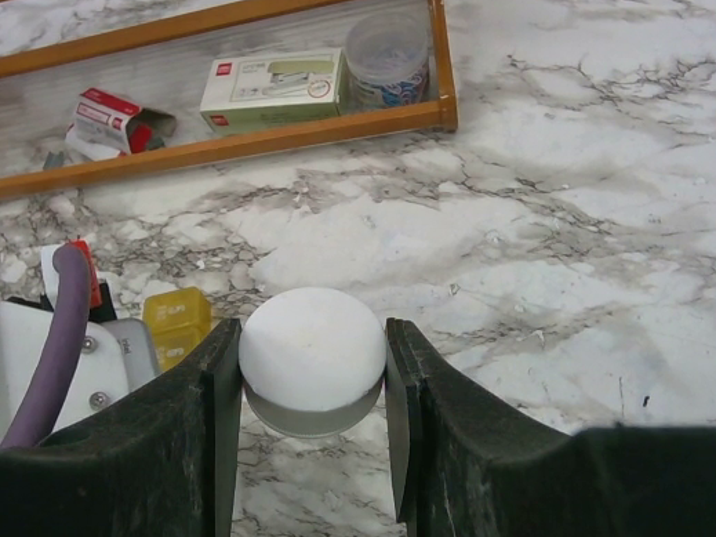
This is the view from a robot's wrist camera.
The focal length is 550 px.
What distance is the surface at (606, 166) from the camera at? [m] Around 0.363 m.
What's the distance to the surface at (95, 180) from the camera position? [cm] Around 44.1 cm.
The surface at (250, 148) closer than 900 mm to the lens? Yep.
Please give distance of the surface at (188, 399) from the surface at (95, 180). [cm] Around 41.0 cm.
